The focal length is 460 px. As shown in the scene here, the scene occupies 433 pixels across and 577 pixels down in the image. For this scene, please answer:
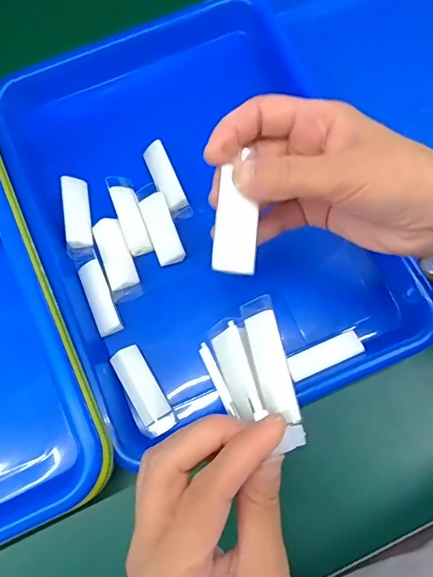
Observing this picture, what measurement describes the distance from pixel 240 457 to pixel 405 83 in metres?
0.477

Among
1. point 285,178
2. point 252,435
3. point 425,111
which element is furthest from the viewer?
point 425,111

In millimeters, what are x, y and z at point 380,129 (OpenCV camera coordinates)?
(83, -81, 231)

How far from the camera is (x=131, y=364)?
12.63 inches

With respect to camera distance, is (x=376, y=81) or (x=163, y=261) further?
(x=376, y=81)

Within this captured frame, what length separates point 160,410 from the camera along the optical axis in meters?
0.315

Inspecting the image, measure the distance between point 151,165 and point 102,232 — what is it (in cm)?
6.8

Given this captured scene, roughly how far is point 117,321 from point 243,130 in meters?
0.163

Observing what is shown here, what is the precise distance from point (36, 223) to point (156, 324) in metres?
0.118

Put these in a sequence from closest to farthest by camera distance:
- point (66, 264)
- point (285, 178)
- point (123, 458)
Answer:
point (285, 178) → point (123, 458) → point (66, 264)

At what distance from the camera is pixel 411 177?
21.2 cm

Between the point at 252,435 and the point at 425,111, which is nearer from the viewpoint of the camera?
the point at 252,435

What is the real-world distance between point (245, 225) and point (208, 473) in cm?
12.2

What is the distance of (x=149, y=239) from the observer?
35.2 cm

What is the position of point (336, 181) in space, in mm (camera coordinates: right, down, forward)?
(57, -51, 217)

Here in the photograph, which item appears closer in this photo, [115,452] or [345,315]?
[115,452]

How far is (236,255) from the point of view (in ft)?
0.779

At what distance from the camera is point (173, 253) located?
344mm

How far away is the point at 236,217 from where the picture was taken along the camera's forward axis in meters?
0.237

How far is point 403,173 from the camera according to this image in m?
0.213

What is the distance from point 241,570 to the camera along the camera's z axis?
18.9 cm

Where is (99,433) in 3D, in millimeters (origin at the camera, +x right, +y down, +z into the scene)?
(-72, 89, 282)

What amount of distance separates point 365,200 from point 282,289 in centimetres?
15.6
